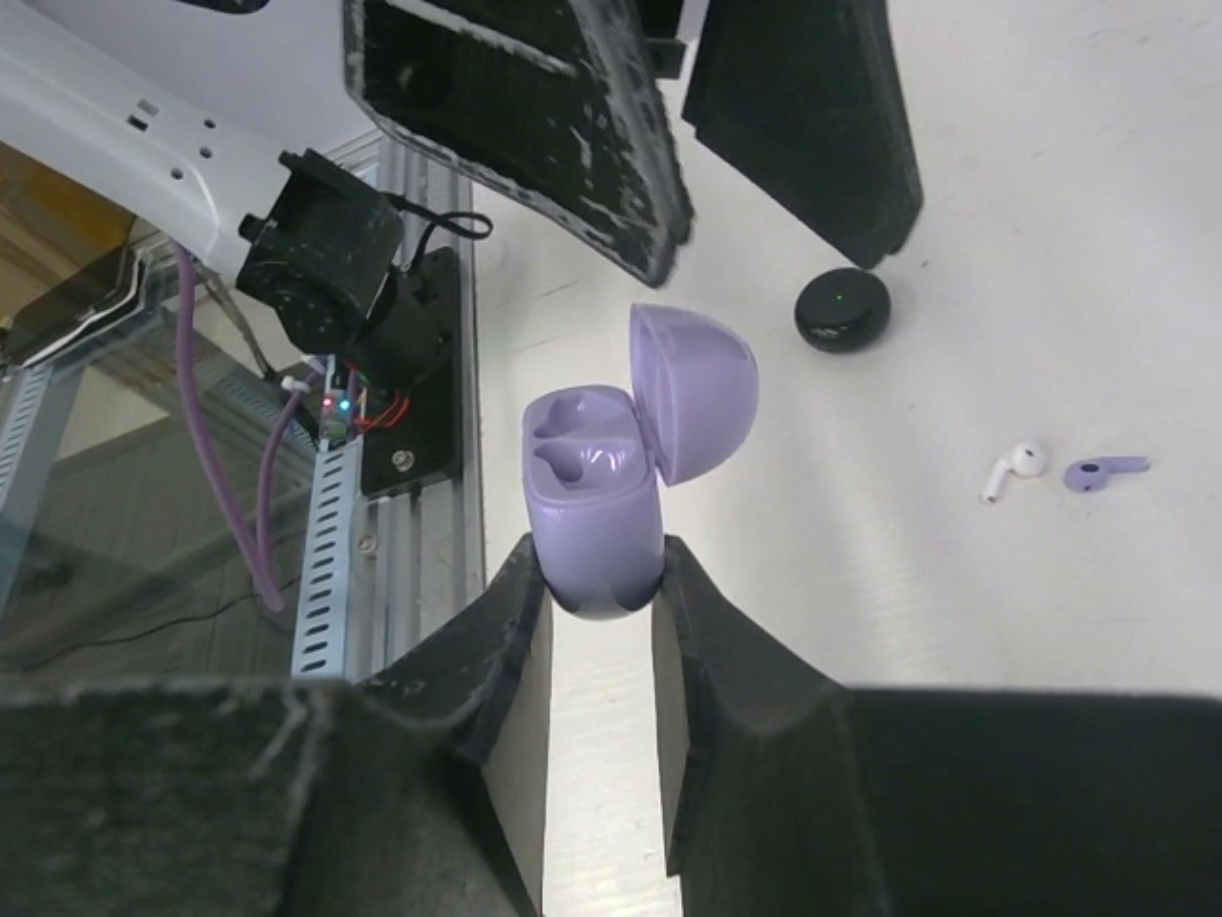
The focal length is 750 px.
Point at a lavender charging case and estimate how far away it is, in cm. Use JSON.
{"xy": [600, 447], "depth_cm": 11.4}
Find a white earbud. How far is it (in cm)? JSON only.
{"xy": [1024, 459], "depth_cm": 32.2}
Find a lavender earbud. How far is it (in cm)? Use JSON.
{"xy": [1089, 476], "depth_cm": 30.5}
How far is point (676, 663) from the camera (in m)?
0.10
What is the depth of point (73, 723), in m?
0.03
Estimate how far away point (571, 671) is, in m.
0.36
